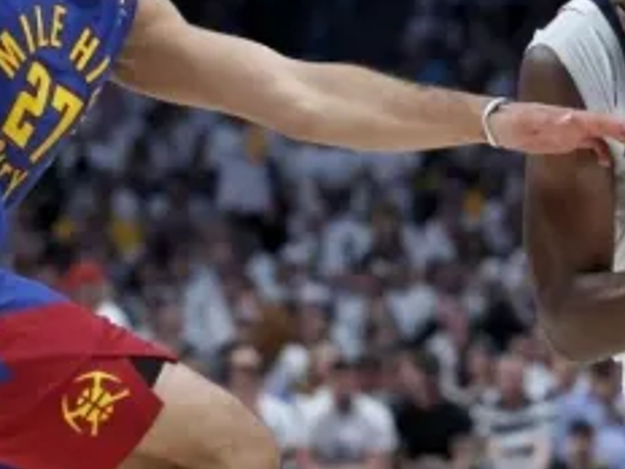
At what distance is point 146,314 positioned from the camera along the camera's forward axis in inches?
629

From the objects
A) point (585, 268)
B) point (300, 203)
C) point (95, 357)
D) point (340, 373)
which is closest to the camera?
point (95, 357)

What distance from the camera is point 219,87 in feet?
16.2

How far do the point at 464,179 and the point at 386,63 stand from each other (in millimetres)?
1492

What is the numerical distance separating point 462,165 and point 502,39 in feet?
4.97

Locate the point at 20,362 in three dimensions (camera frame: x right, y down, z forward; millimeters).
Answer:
(-469, 206, 4290)

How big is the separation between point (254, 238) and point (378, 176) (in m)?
1.04

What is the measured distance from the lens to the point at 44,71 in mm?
4602

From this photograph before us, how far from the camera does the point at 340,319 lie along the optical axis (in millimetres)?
16654

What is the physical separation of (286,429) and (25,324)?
34.6ft

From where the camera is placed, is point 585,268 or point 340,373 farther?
point 340,373

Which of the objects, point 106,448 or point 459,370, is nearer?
point 106,448

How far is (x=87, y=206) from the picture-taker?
18.3 metres

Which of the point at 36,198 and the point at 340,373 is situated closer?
the point at 340,373

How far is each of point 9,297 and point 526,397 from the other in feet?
35.6

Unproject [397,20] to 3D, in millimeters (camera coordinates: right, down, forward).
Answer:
(645, -1627, 20133)

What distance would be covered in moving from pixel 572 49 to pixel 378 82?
49 centimetres

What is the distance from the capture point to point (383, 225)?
58.2ft

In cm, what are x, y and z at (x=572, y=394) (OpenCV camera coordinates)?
(149, 92, 1511)

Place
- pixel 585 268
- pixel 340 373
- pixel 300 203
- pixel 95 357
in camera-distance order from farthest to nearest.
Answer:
1. pixel 300 203
2. pixel 340 373
3. pixel 585 268
4. pixel 95 357

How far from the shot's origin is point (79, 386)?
4284 millimetres

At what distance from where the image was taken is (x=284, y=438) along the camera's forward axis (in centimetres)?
1485

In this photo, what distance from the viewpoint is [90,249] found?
17612mm
